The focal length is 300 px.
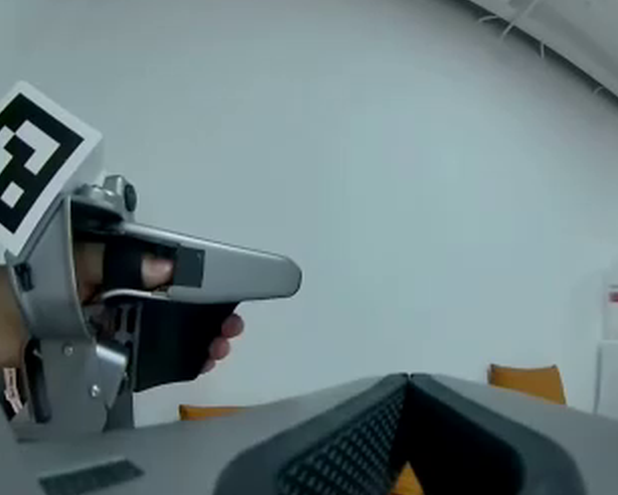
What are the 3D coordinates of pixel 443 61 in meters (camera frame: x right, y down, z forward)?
(0.607, -0.924, 1.228)

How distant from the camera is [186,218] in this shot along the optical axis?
988mm

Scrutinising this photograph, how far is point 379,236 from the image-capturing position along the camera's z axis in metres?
1.081

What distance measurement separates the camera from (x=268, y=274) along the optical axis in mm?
174

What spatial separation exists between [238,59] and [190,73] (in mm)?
183

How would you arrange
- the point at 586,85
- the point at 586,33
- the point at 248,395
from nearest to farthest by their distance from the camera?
the point at 248,395
the point at 586,33
the point at 586,85

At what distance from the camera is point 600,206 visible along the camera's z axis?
1330mm

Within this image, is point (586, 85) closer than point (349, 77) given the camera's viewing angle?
No

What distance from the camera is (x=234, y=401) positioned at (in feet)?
3.118

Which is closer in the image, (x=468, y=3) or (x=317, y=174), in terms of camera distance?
(x=317, y=174)

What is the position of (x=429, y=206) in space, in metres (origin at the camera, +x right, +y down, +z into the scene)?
(0.468, -0.161, 1.125)

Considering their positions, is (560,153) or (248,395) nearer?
(248,395)

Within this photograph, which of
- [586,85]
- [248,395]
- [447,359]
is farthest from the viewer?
[586,85]

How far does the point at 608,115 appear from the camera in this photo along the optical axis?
4.855 ft

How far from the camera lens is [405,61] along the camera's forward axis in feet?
3.896

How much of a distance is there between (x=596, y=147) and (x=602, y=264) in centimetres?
86.0

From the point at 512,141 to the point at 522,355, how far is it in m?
1.075

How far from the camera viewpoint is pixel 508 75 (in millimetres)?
1302

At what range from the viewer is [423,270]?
1091mm

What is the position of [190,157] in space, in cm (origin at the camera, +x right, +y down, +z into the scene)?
(-39.7, -28.1, 100.7)

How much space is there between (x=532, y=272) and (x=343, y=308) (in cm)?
93.4

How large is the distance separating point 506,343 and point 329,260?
0.859m

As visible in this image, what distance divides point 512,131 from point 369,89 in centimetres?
80.5
